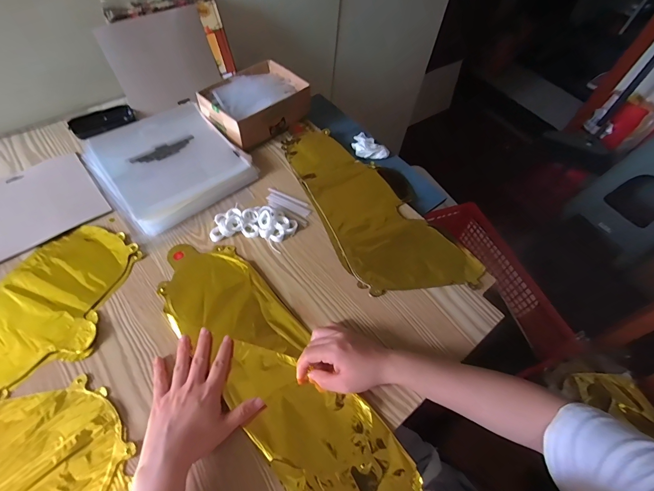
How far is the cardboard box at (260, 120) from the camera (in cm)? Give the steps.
Edge pixels: (216, 127), (303, 79)
True span ≈ 19.5 cm
Apparent span = √((303 − 216)² + (127 − 79)²) = 99 px
Focal length ≈ 340 px
Distance from the camera = focal length × true span / apparent span = 340 × 19.5 / 99 = 67.0 cm
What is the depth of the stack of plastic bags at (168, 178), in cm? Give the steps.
Edge pixels: (112, 193), (220, 133)
True span ≈ 21.8 cm
Apparent span = √((220 − 112)² + (193 − 133)²) = 124 px
Distance from the camera = focal length × true span / apparent span = 340 × 21.8 / 124 = 59.8 cm
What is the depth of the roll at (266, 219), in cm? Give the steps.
Edge pixels: (265, 206), (265, 229)
True span ≈ 3.8 cm
Apparent span = 229 − 206 = 23 px
Distance from the camera = focal length × true span / apparent span = 340 × 3.8 / 23 = 56.2 cm
